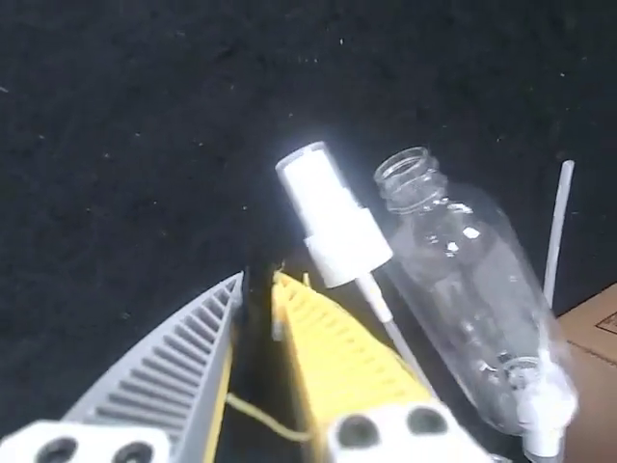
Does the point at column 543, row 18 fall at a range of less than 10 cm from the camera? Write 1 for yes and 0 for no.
0
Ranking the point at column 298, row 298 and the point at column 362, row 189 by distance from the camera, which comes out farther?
The point at column 362, row 189
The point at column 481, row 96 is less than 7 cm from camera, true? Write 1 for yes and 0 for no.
0
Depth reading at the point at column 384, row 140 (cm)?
15.8 cm
